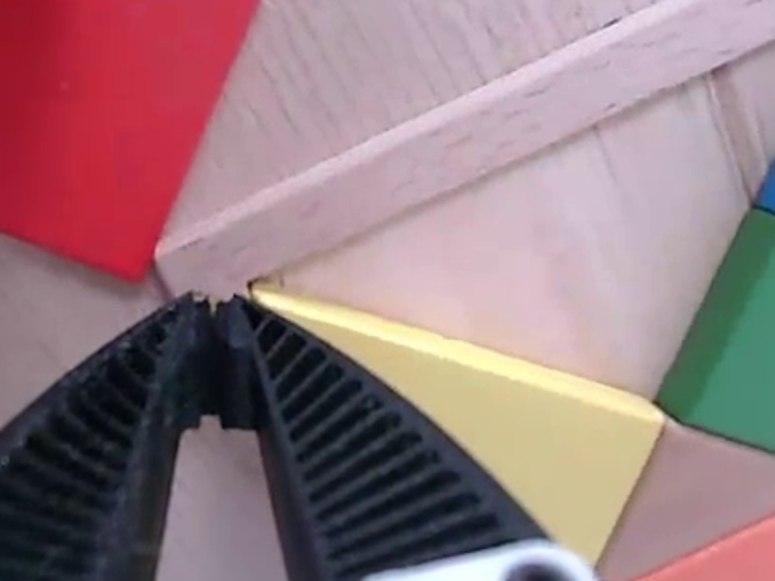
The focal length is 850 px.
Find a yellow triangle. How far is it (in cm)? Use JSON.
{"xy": [564, 439], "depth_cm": 13.5}
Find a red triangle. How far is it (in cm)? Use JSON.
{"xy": [38, 107], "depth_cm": 12.4}
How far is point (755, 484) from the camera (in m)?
0.141
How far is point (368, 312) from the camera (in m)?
0.133
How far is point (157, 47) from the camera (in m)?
0.123
